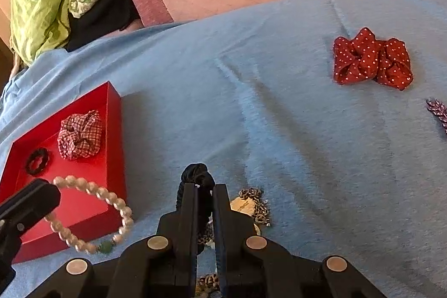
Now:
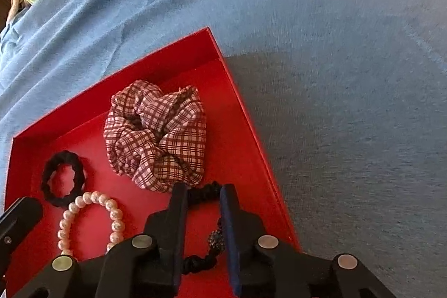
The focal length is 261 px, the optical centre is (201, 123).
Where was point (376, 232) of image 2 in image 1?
[156, 164]
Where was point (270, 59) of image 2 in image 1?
[138, 95]
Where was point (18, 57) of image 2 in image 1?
[17, 103]
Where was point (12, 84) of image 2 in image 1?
[13, 120]
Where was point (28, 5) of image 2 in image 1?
[26, 67]
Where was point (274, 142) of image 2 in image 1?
[125, 131]
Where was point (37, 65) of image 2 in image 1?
[30, 108]
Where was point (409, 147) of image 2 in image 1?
[185, 125]
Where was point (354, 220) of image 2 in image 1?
[147, 160]
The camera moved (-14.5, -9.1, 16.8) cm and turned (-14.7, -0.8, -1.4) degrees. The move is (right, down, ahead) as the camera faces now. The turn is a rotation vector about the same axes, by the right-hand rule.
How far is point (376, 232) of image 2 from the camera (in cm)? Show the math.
Match in image 1: (156, 164)
Lens distortion: too large to triangulate
Depth by eye: about 11.4 cm
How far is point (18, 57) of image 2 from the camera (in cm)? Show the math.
Match in image 1: (17, 103)
Lens distortion: too large to triangulate
Depth by eye: about 36.8 cm
